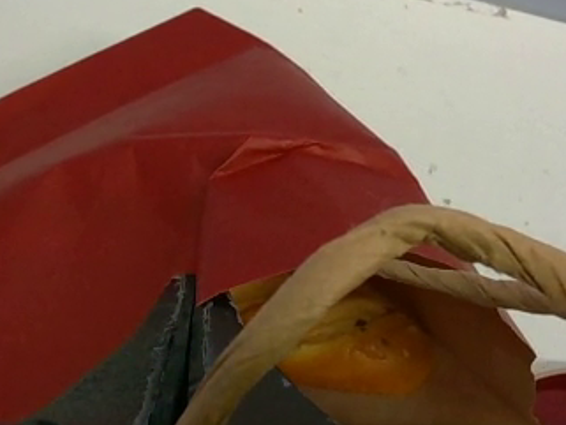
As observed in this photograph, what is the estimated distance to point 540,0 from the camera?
0.662m

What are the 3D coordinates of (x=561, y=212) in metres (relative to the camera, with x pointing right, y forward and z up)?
(0.223, 0.565, 0.001)

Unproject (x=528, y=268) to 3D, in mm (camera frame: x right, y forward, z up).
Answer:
(36, 104, -8)

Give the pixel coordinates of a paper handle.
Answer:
[411,260]

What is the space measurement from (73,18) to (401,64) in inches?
10.28

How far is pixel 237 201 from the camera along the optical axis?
0.168 m

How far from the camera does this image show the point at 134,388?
0.304 ft

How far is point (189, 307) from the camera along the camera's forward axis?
0.426ft

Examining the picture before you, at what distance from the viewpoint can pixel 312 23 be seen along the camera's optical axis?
545 millimetres

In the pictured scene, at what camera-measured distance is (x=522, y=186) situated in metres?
0.560

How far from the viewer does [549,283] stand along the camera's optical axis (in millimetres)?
105

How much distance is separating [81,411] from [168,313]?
0.041m

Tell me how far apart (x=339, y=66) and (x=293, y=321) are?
0.462m

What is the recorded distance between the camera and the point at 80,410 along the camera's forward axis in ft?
0.274
